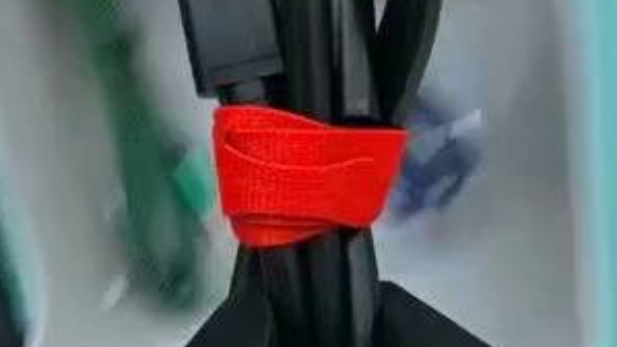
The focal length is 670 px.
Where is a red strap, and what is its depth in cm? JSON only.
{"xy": [306, 172], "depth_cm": 8.7}
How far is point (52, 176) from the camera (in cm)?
18.8
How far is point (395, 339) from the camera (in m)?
0.08
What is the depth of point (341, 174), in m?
0.09
